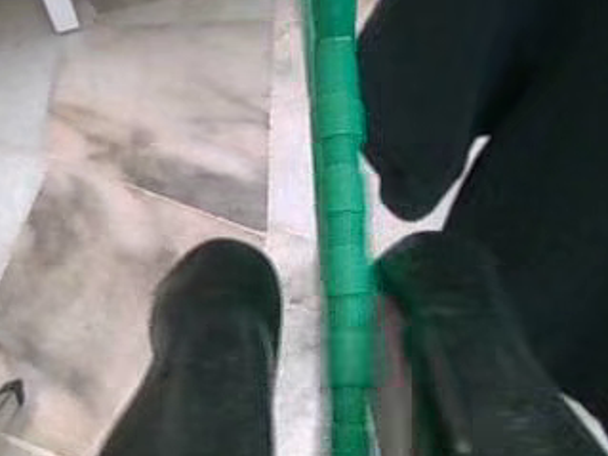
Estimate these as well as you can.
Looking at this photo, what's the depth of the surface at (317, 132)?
92 millimetres

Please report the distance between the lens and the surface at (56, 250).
891 millimetres

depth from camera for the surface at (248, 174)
935 millimetres

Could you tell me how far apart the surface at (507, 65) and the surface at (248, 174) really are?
616 millimetres

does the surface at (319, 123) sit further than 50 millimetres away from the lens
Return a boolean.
true

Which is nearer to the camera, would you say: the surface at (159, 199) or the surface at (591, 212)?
the surface at (591, 212)

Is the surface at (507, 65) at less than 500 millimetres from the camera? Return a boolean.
true

